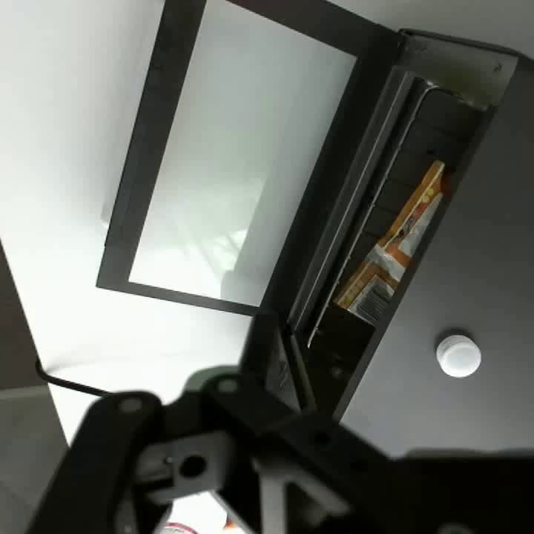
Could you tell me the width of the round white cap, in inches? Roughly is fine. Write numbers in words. one inch
